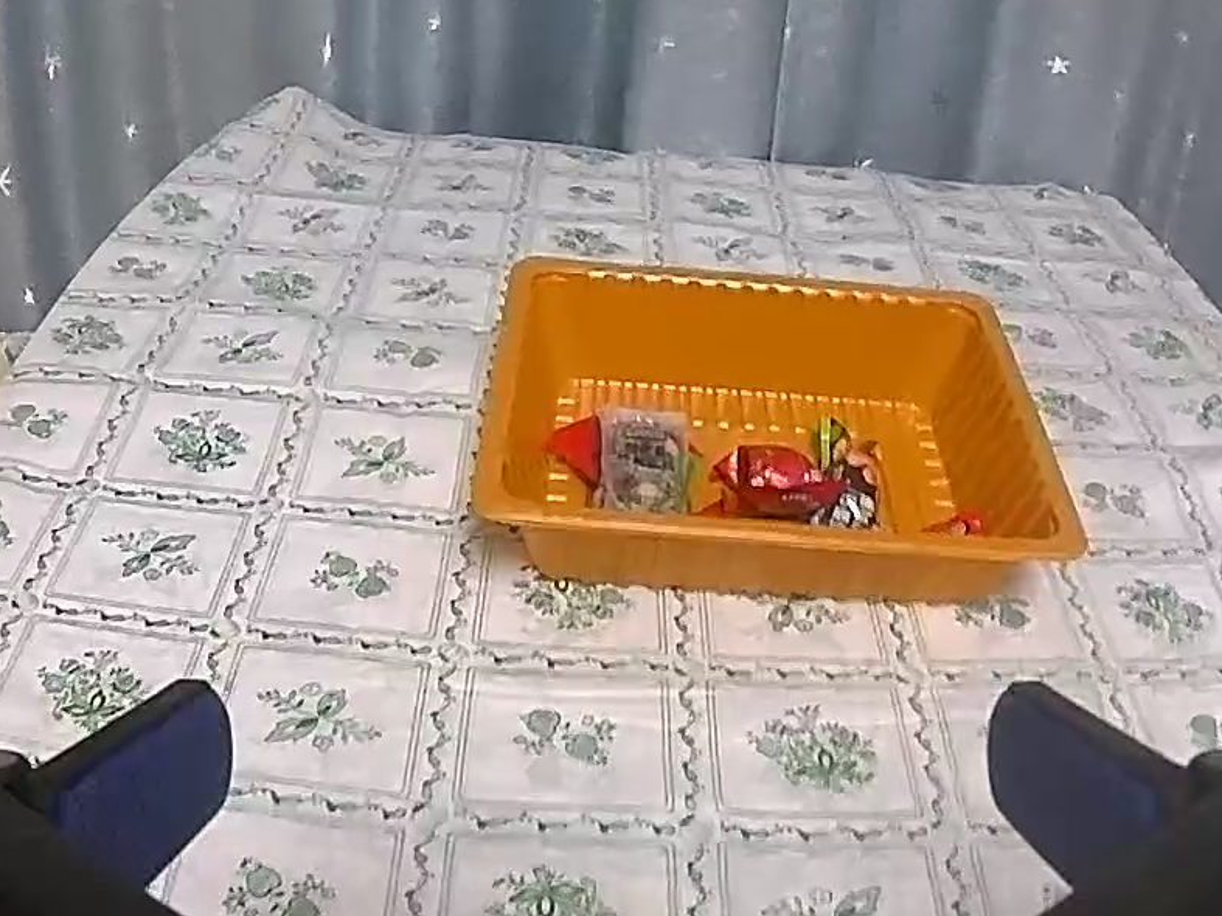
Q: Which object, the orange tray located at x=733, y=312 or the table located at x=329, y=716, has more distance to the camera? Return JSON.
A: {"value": "orange tray"}
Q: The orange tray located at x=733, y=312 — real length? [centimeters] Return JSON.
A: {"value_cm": 27.9}
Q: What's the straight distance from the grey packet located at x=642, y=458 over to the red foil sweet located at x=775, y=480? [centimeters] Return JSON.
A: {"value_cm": 6.4}
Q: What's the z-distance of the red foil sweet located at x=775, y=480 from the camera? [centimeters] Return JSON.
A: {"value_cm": 54.9}
